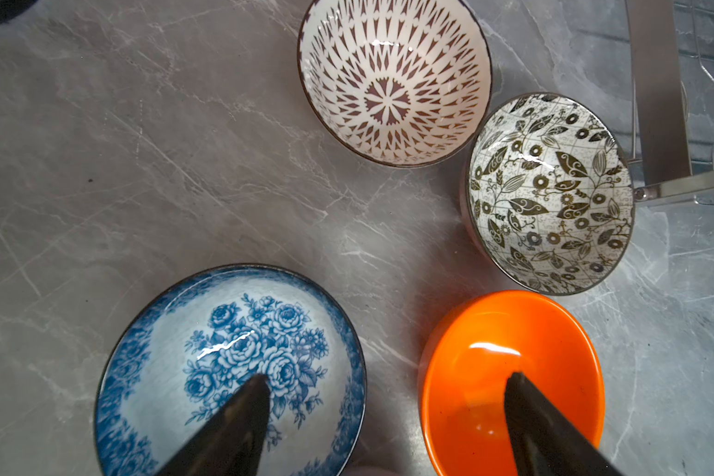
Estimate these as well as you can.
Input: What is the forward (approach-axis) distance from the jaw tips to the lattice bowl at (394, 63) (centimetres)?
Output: 18.0
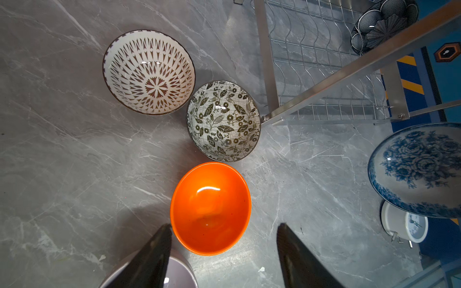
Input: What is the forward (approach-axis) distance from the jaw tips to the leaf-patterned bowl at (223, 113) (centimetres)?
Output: 21.5
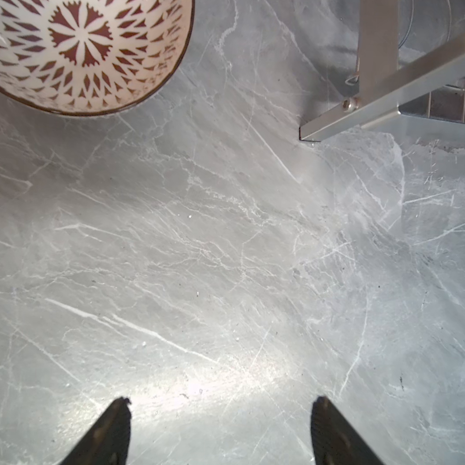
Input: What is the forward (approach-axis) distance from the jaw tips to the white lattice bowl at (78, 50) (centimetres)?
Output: 13.9
